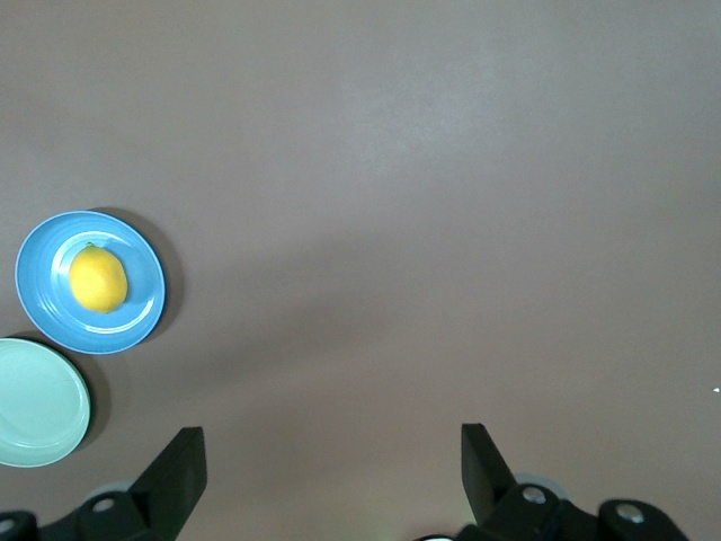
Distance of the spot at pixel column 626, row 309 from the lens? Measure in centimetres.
61.2cm

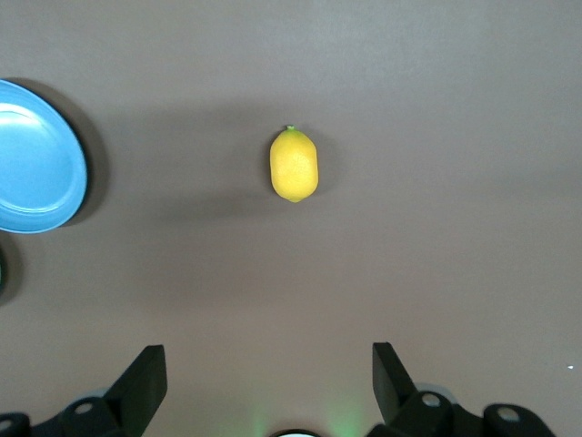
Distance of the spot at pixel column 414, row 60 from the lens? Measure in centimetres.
41.3cm

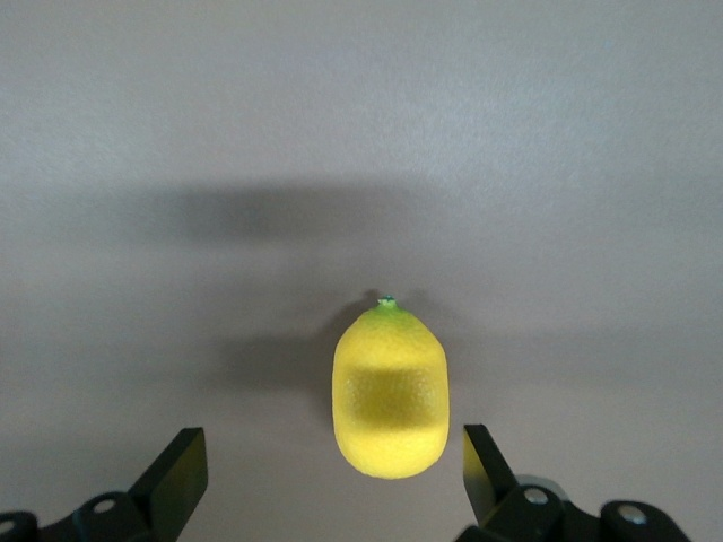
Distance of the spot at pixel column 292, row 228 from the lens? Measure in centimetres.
23.4cm

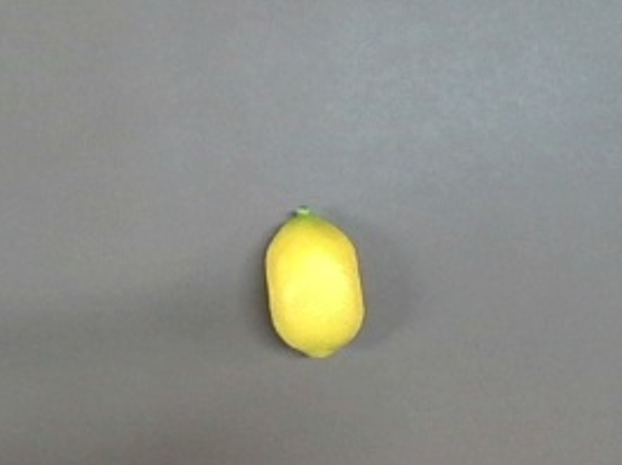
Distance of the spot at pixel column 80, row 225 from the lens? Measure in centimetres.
59.4cm

